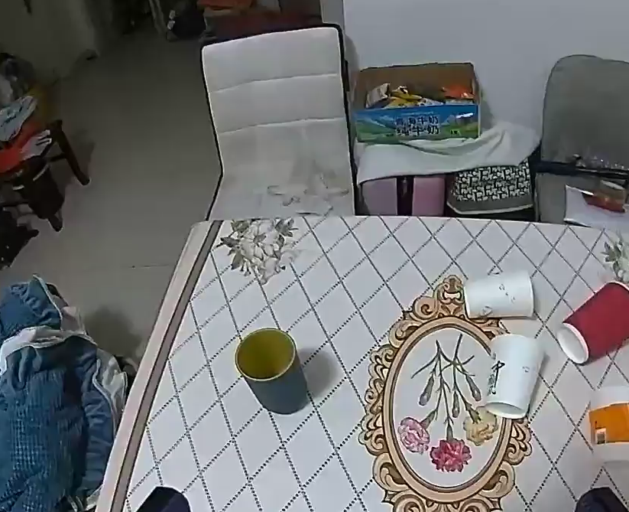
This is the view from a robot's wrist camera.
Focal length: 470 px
### Where in the image can you see a grey chair?
(x=599, y=133)

### From where this photo was taken, how far away is the white chair @ (x=278, y=118)?
Somewhere near 1.34 metres.

### How much farther from the camera is the point at (x=393, y=66) than the red ribbed cup @ (x=601, y=322)?
About 0.81 metres.

